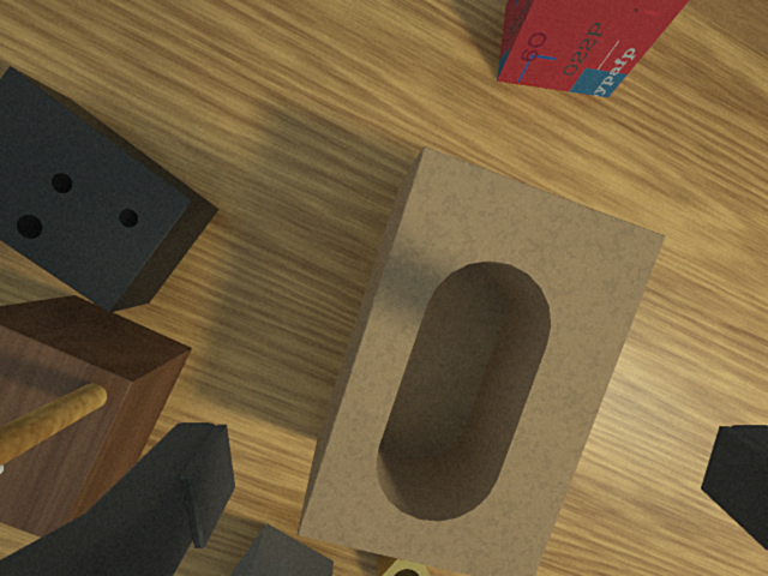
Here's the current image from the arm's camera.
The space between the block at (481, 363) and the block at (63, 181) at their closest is 3 inches.
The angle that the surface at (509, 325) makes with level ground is 90 degrees.
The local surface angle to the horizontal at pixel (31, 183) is 0 degrees.
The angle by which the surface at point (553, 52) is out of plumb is 26 degrees.
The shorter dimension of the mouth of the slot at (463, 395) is 2 inches.
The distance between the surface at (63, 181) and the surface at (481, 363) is 8 inches.
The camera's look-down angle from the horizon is 83 degrees.
